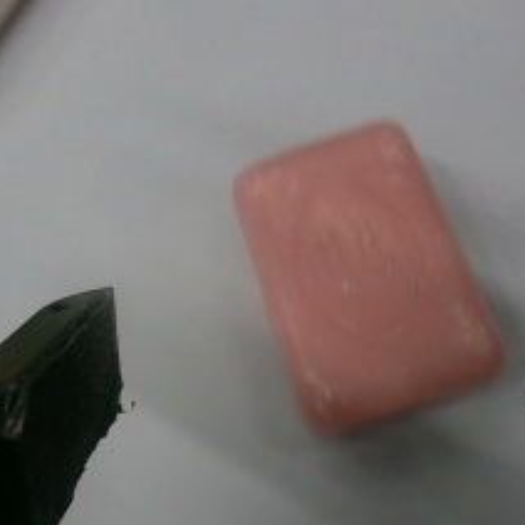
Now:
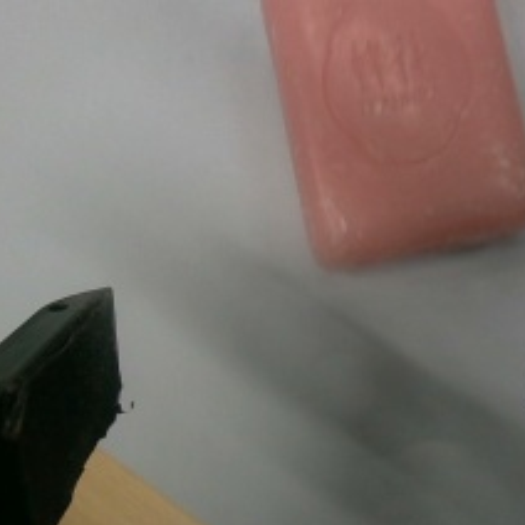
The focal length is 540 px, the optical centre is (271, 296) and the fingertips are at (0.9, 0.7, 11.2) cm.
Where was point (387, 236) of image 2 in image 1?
[369, 402]
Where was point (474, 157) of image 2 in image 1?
[437, 320]
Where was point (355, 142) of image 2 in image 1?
[329, 318]
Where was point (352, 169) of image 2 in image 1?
[330, 342]
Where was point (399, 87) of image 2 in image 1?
[362, 267]
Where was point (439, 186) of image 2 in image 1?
[410, 350]
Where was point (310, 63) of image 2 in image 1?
[282, 252]
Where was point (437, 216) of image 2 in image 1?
[412, 378]
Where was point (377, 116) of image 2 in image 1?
[345, 293]
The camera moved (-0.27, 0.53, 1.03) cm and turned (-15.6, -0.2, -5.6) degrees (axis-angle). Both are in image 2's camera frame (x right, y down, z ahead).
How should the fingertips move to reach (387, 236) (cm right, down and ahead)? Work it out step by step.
Match in image 1: (369, 402)
Lens distortion: small
Corrected for the turn = (369, 402) rotated by (15.6, 0.2, 5.6) degrees = (366, 263)
Shift in y = 263 - 236 = 27 px
Pixels from centre = 263 - 296 = -33 px
Depth = (focal length × move down - pixels from centre × move ahead) / shift = (540 × 0.53 - (-33) × 1.03) / 27 = (286.2 - (-33.99)) / 27 = 320.19 / 27 = 11.9 cm
Right of the camera = (x - centre x) × depth / focal length = (387 - 271) × 11.9 / 540 = 2.6 cm
Down from the camera = (y - centre y) × depth / focal length = (236 - 296) × 11.9 / 540 = -1.3 cm
Offset = (right, down, depth) - fingertips = (2.6, -1.3, 11.9) - (0.9, 0.7, 11.2) = (1.7, -2.0, 0.7) cm
If I closed now, would that point be between the fingertips? maybe
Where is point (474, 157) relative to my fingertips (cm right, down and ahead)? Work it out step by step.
Match in image 1: (437, 320)
Lens distortion: small
Corrected for the turn = (437, 320) rotated by (15.6, 0.2, 5.6) degrees = (447, 188)
Shift in y = 188 - 157 = 31 px
Pixels from centre = 188 - 296 = -108 px
Depth = (focal length × move down - pixels from centre × move ahead) / shift = (540 × 0.53 - (-108) × 1.03) / 31 = (286.2 - (-111.24)) / 31 = 397.44 / 31 = 12.8 cm
Right of the camera = (x - centre x) × depth / focal length = (474 - 271) × 12.8 / 540 = 4.8 cm
Down from the camera = (y - centre y) × depth / focal length = (157 - 296) × 12.8 / 540 = -3.3 cm
Offset = (right, down, depth) - fingertips = (4.8, -3.3, 12.8) - (0.9, 0.7, 11.2) = (3.9, -4.0, 1.6) cm
If I closed now, would that point be between the fingertips? no
